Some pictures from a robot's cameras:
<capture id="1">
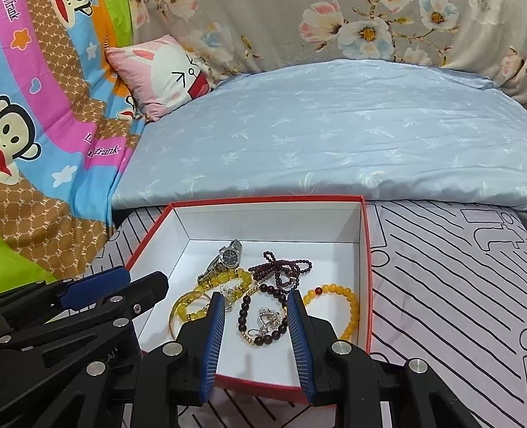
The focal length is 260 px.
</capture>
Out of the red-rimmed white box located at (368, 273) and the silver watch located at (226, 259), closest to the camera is the red-rimmed white box.
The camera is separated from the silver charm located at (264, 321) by 8.9 inches.
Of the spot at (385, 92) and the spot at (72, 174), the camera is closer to the spot at (72, 174).
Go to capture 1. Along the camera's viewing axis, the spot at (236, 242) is 11.9 inches out.
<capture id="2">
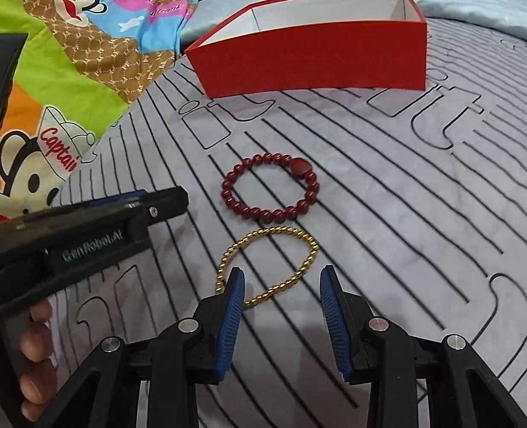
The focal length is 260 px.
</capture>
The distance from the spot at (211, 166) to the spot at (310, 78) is 4.7 inches.
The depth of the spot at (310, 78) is 8.4 inches.
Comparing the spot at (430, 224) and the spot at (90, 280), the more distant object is the spot at (90, 280).
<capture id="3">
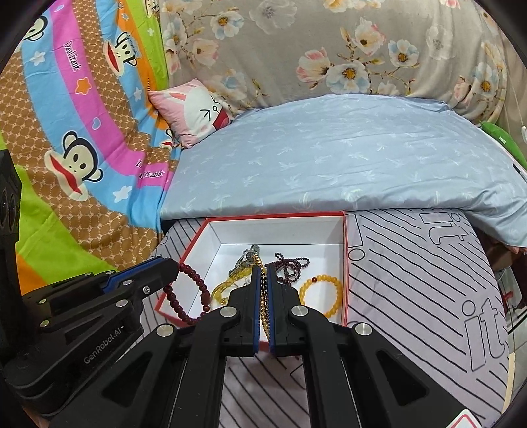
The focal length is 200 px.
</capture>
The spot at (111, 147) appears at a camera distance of 19.2 inches.
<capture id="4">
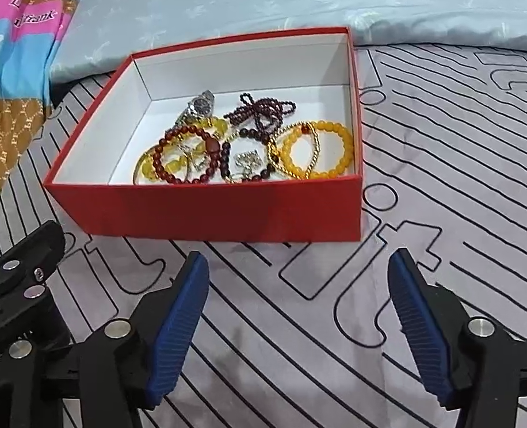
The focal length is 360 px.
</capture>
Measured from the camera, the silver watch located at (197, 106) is 12.9 inches away.
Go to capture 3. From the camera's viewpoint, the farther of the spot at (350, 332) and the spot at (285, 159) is the spot at (285, 159).
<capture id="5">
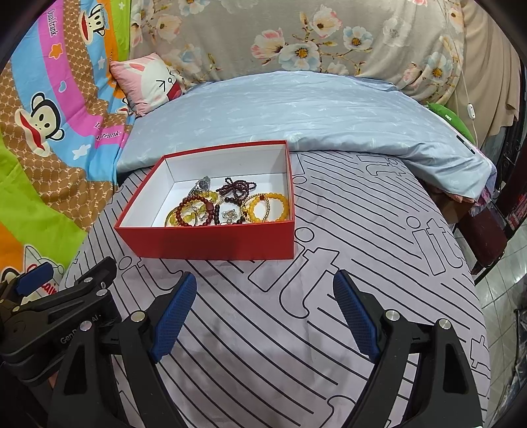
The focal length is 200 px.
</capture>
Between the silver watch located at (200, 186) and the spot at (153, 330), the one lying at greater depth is the silver watch located at (200, 186).
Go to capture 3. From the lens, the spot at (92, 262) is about 12.8 inches away.
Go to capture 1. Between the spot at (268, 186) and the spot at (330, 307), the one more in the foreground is the spot at (330, 307).
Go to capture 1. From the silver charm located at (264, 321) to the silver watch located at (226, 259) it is 3.5 inches.
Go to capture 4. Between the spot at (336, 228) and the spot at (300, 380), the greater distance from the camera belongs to the spot at (336, 228).
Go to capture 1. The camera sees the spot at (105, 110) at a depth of 24.4 inches.
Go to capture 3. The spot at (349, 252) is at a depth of 11.4 inches.
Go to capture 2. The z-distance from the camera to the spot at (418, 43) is 5.7 inches.
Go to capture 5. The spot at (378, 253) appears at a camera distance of 8.9 inches.
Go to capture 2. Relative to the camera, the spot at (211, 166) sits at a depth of 8.1 inches.
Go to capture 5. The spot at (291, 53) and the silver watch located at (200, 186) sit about 38.3 inches from each other.
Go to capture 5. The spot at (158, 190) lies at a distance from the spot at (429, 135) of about 28.1 inches.
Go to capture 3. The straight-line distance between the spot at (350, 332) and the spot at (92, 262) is 19.4 inches.
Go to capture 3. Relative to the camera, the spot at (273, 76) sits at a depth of 32.7 inches.
